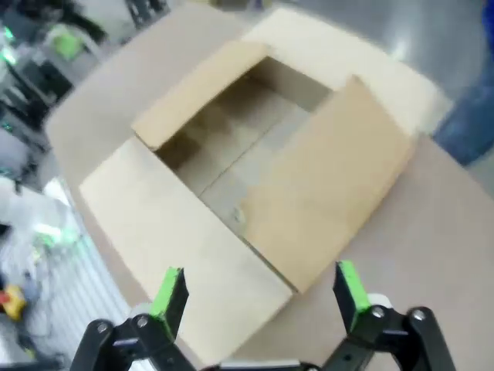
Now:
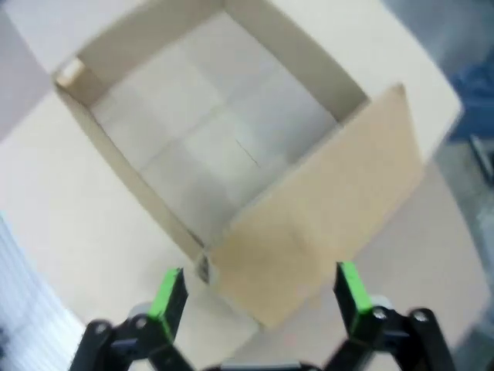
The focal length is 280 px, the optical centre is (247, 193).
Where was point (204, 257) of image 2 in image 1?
[234, 208]
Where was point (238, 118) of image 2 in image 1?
[269, 147]
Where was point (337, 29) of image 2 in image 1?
[321, 63]
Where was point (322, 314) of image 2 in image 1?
hidden
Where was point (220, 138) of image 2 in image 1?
[256, 163]
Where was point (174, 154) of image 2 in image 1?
[223, 178]
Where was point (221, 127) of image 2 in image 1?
[257, 155]
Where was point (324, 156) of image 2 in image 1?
[307, 131]
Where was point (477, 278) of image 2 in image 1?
out of view
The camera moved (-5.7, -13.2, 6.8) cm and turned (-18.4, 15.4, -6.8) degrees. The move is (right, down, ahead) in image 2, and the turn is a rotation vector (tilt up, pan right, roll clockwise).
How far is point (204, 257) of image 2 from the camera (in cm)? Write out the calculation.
Match in image 1: (234, 208)
Lens distortion: small
Without the rotation = (234, 208) rotated by (18.4, -15.4, 6.8) degrees = (157, 108)
Disparity in y = 108 − 257 = -149 px
Pixels from centre = 108 − 193 = -85 px
Depth = (focal length × move down − pixels from centre × move ahead) / disparity = (280 × (-13.2) − (-85) × 6.8) / (-149) = (-3696 − (-578)) / (-149) = -3118 / (-149) = 20.9 cm
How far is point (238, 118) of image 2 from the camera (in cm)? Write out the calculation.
Match in image 1: (269, 147)
Lens distortion: small
Without the rotation = (269, 147) rotated by (18.4, -15.4, 6.8) degrees = (203, 43)
Disparity in y = 43 − 118 = -75 px
Pixels from centre = 43 − 193 = -150 px
Depth = (focal length × move down − pixels from centre × move ahead) / disparity = (280 × (-13.2) − (-150) × 6.8) / (-75) = (-3696 − (-1020)) / (-75) = -2676 / (-75) = 35.7 cm
